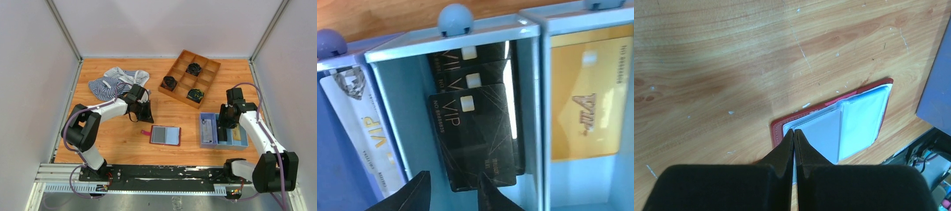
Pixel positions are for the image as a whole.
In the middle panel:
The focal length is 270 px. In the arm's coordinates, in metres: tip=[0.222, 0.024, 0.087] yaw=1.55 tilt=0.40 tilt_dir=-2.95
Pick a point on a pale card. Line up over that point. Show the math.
Pale card: at (364, 135)
Going straight down, the gripper lands at: (460, 140)
Error right in the image ≈ -0.077 m
Error up in the image ≈ -0.006 m
Image right, in the arm's axes = (cos(yaw), sin(yaw)) = (cos(1.55), sin(1.55)) = (0.021, 1.000)
Image up, in the arm's axes = (-sin(yaw), cos(yaw)) = (-1.000, 0.021)
Move = error right · image right + error up · image up = -0.077 · (0.021, 1.000) + (-0.006) · (-1.000, 0.021) = (0.004, -0.077) m
Goal = tip + move = (0.222, 0.024) + (0.004, -0.077) = (0.226, -0.053) m
Distance to move = √(0.004² + (-0.077)²) = 0.077 m
Lined up before the move (within 0.02 m)? 0.077 ≥ 0.02, so no
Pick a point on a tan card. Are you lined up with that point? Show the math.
Tan card: at (581, 95)
Going straight down, the gripper lands at: (460, 140)
Error right in the image ≈ 0.084 m
Error up in the image ≈ 0.030 m
Image right, in the arm's axes = (cos(yaw), sin(yaw)) = (cos(1.55), sin(1.55)) = (0.021, 1.000)
Image up, in the arm's axes = (-sin(yaw), cos(yaw)) = (-1.000, 0.021)
Move = error right · image right + error up · image up = 0.084 · (0.021, 1.000) + 0.030 · (-1.000, 0.021) = (-0.028, 0.085) m
Goal = tip + move = (0.222, 0.024) + (-0.028, 0.085) = (0.194, 0.109) m
Distance to move = √((-0.028)² + 0.085²) = 0.089 m
Lined up (within 0.02 m)? 0.089 ≥ 0.02, so no
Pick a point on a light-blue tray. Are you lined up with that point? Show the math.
Light-blue tray: at (406, 50)
Going straight down, the gripper lands at: (460, 140)
Error right in the image ≈ -0.016 m
Error up in the image ≈ 0.069 m
Image right, in the arm's axes = (cos(yaw), sin(yaw)) = (cos(1.55), sin(1.55)) = (0.021, 1.000)
Image up, in the arm's axes = (-sin(yaw), cos(yaw)) = (-1.000, 0.021)
Move = error right · image right + error up · image up = -0.016 · (0.021, 1.000) + 0.069 · (-1.000, 0.021) = (-0.069, -0.015) m
Goal = tip + move = (0.222, 0.024) + (-0.069, -0.015) = (0.153, 0.009) m
Distance to move = √((-0.069)² + (-0.015)²) = 0.071 m
Lined up (within 0.02 m)? 0.071 ≥ 0.02, so no
